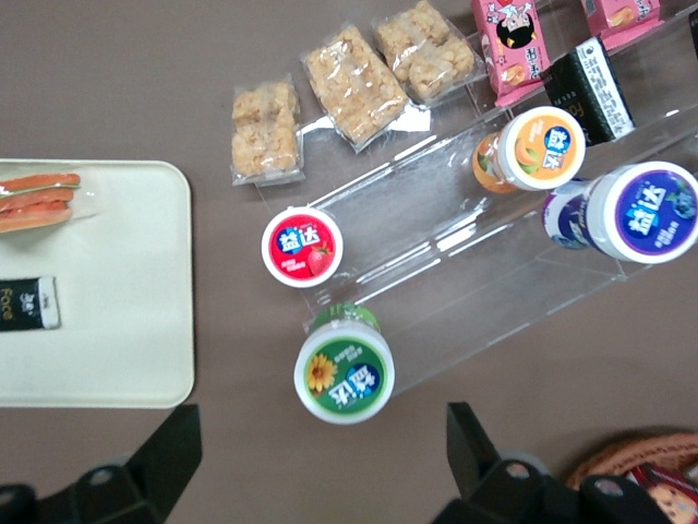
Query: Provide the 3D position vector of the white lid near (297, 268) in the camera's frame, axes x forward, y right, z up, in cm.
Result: (28.3, -3.8, -0.4)
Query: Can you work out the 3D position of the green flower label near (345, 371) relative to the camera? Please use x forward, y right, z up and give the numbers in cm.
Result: (22.6, -0.5, -5.9)
